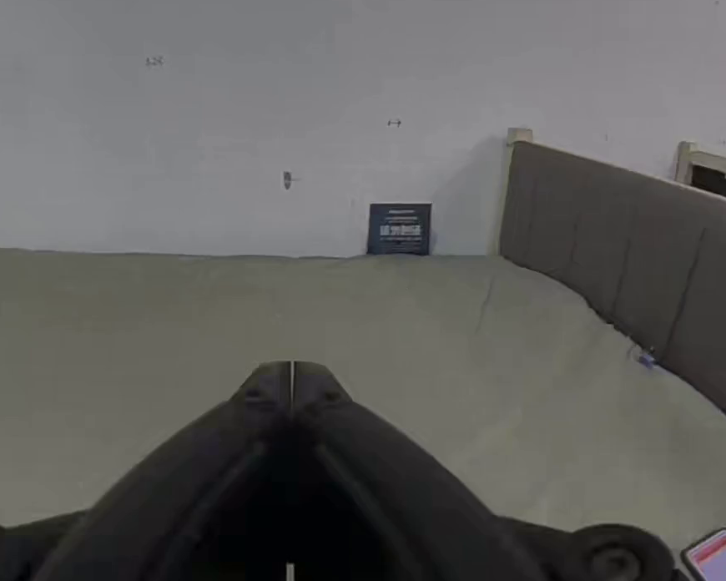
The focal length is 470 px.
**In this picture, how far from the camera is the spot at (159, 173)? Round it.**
106cm.

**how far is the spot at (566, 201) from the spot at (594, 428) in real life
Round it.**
55cm.

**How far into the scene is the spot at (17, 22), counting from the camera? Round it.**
80cm.

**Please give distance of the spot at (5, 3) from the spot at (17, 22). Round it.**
7cm.

